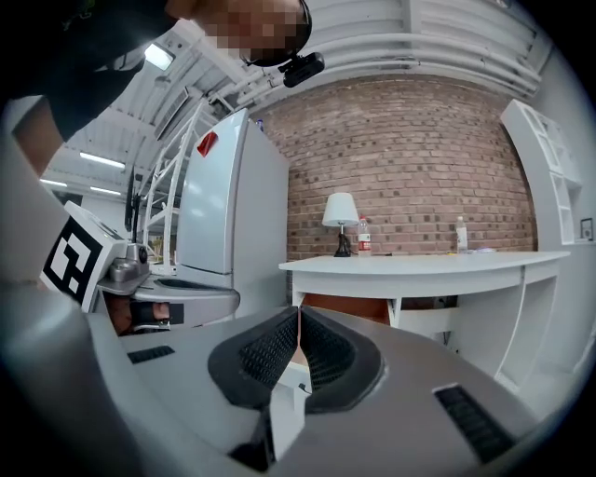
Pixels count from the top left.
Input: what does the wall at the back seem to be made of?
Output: brick, or something made to look like it
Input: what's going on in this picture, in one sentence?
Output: a fisheye view from a gripper shows its black textured fingers in front of a white desk with a lamp and bottles, with a tall fridge-like cabinet to the left and a person leaning in at the top.
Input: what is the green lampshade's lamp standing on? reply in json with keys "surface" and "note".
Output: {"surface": "white desk", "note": "the lampshade is white, not green"}
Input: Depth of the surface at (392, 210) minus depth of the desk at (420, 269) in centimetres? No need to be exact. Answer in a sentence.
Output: Along the optical axis, the surface at (392, 210) lies beyond the desk at (420, 269) by 54 cm.
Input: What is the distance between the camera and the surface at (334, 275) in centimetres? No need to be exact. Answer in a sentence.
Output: The distance from the camera to the surface at (334, 275) is 39 cm.
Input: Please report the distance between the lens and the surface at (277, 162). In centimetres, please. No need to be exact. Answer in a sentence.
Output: The camera depth at the surface at (277, 162) is 88 cm.
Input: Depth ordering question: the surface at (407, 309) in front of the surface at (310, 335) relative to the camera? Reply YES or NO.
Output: NO
